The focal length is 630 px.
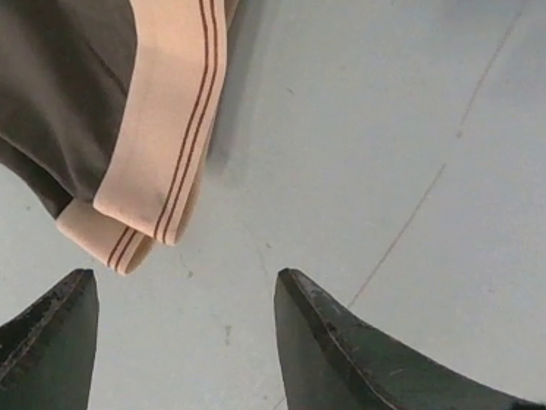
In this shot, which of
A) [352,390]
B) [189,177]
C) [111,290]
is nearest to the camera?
[352,390]

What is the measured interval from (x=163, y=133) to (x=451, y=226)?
93 mm

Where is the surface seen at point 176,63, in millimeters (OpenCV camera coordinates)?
(-31, -45, 200)

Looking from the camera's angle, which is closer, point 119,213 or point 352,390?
point 352,390

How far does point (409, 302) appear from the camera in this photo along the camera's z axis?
0.199m

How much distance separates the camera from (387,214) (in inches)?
7.66

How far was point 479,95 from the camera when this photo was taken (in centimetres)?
17.4

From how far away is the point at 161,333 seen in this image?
25.2cm

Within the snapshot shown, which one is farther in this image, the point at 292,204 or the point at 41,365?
the point at 292,204

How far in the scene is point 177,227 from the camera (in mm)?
208

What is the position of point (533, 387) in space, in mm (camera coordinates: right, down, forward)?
(73, 52, 189)

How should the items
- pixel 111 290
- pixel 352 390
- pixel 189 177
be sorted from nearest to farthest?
pixel 352 390
pixel 189 177
pixel 111 290

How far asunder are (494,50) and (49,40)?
14.9cm

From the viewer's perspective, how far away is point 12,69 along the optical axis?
0.237 meters

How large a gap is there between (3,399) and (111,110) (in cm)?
16.0

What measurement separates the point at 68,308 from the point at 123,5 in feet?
0.423

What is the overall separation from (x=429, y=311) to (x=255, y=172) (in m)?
0.070

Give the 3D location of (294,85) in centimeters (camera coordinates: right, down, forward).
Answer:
(0.6, -3.7, 19.6)

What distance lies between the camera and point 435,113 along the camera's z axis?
0.591 feet

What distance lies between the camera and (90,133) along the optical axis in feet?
0.717

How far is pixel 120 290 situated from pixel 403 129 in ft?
0.442

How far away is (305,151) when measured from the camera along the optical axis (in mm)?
201
